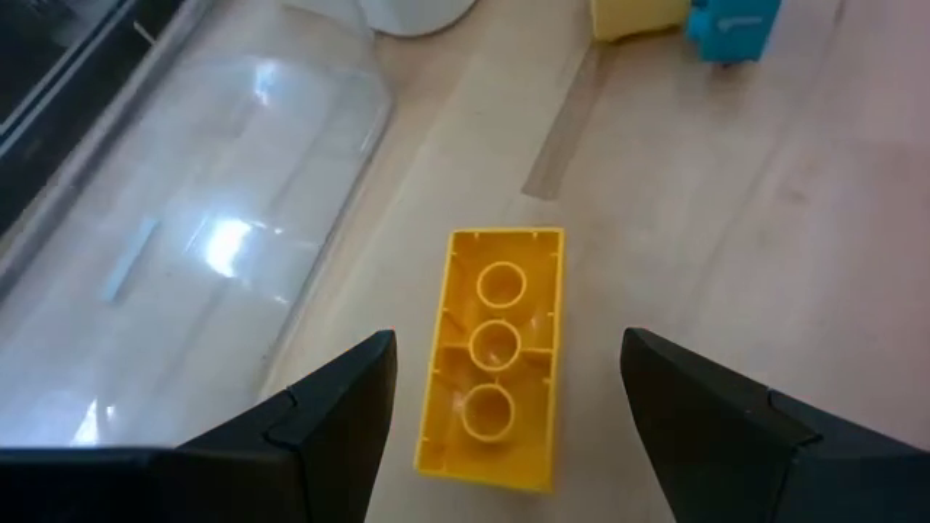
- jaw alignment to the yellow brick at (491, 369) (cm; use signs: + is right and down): [-0.5, +0.7]
